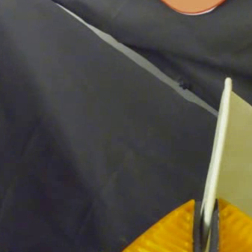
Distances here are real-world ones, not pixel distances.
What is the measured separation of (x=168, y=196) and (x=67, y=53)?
2.360ft

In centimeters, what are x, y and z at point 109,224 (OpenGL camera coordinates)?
(-8.6, -40.7, -81.7)

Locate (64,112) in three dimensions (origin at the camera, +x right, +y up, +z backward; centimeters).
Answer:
(-22.2, 4.8, -83.9)

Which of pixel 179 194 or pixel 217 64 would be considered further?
pixel 179 194

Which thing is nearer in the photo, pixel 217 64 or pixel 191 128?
pixel 217 64

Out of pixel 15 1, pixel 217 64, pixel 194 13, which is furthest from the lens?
pixel 15 1

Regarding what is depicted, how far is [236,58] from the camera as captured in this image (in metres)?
0.683

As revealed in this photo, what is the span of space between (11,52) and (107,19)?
40.8cm

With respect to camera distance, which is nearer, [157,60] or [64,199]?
[64,199]

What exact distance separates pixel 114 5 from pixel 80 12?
6.93 inches

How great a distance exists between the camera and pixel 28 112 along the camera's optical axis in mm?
812

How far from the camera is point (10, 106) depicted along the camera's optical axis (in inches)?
31.44

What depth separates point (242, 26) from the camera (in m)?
0.570

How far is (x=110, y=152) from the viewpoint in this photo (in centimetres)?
85.5

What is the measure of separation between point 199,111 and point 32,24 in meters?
0.806

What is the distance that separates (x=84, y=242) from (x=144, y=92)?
69.2cm

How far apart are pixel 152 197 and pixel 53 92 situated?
55.9 cm

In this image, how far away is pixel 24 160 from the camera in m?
0.786

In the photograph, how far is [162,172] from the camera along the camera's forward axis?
87.9 cm

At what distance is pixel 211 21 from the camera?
61.9cm

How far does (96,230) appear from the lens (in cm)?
80.4

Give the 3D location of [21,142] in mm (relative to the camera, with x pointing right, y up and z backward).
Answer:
(-375, -74, -792)

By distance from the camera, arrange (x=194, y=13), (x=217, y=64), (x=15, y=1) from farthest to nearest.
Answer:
(x=15, y=1) → (x=217, y=64) → (x=194, y=13)
